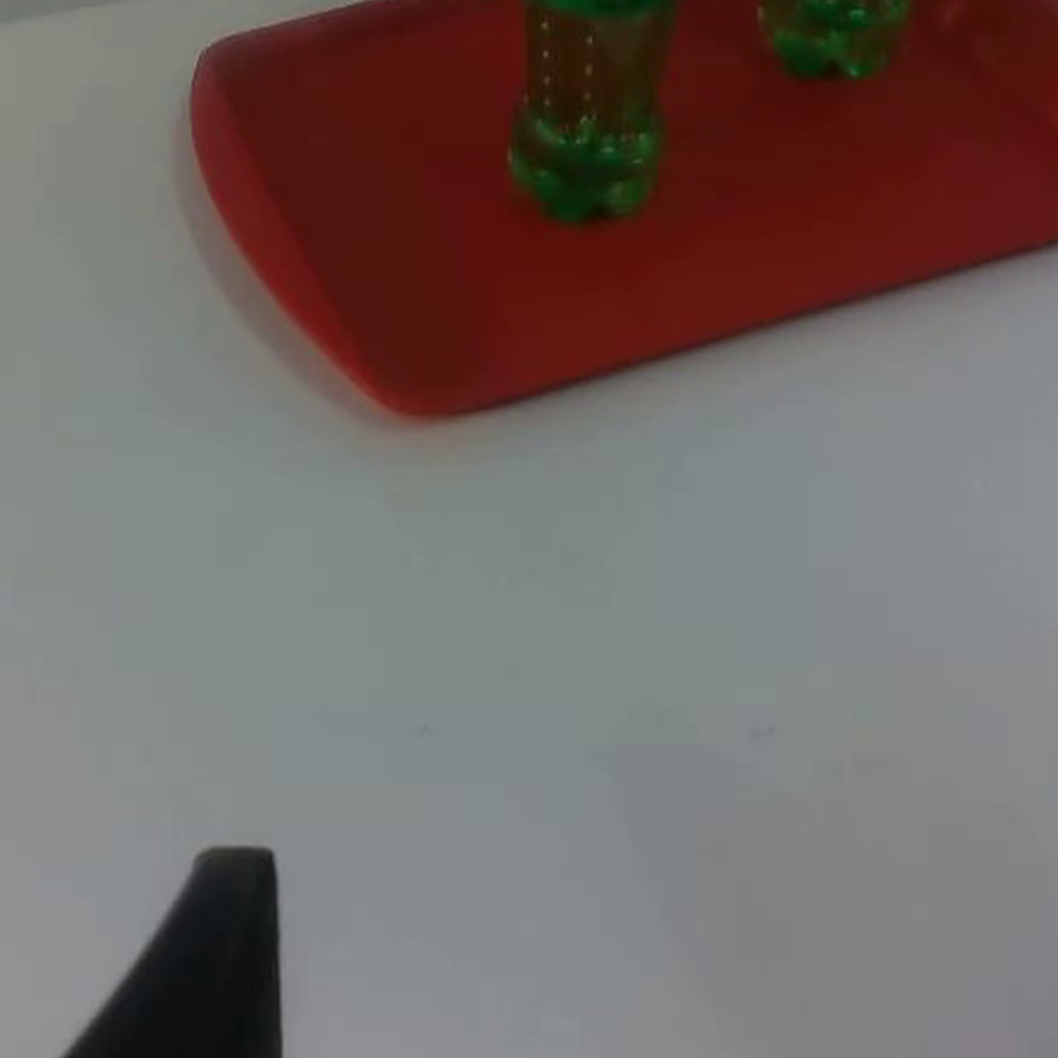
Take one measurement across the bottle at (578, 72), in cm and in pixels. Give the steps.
Physical size ~ 5.0 cm
Edge pixels: (527, 69), (660, 77)
Apparent size = sqrt((660 - 527)**2 + (77 - 69)**2) = 133 px
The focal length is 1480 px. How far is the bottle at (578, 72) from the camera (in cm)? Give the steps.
Distance from the camera = focal length * physical size / apparent size = 1480 * 5.0 / 133 = 55.6 cm
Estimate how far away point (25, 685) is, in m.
0.478
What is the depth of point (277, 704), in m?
0.469
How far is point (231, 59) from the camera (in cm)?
66.9
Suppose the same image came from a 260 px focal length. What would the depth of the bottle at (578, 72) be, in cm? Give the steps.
Distance from the camera = focal length * physical size / apparent size = 260 * 5.0 / 133 = 9.8 cm
